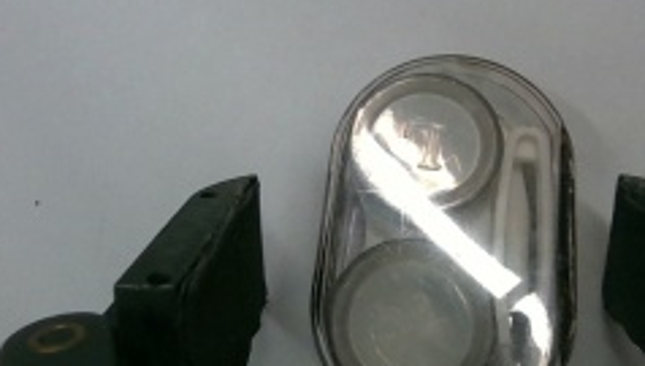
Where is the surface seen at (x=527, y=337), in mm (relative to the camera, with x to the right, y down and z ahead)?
(31, 24, 87)

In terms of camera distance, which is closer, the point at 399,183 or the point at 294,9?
the point at 399,183

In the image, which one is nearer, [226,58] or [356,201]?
[356,201]

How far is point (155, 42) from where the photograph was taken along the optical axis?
13.1 centimetres

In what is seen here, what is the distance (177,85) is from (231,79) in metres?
0.01

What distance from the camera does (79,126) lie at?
0.415 feet

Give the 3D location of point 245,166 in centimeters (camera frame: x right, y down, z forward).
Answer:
(-1.5, -0.3, 11.8)

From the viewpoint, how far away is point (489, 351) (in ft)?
0.29

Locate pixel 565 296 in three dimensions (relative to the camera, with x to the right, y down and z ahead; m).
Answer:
(0.038, 0.018, 0.088)

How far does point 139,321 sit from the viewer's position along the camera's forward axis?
0.214 ft

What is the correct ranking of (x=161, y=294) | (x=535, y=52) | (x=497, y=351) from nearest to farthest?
(x=161, y=294) → (x=497, y=351) → (x=535, y=52)

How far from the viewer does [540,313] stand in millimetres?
88

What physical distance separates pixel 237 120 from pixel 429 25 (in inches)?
1.75

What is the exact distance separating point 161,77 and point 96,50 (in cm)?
1.7

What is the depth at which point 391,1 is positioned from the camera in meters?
0.12

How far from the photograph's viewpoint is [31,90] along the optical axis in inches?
5.16

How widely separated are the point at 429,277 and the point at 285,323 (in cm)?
3.0

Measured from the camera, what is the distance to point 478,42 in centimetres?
11.9

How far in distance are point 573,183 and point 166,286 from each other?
0.07m

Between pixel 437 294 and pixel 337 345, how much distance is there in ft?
0.06

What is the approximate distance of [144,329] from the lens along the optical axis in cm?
6.5

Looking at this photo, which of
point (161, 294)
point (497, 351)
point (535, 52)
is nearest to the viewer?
point (161, 294)
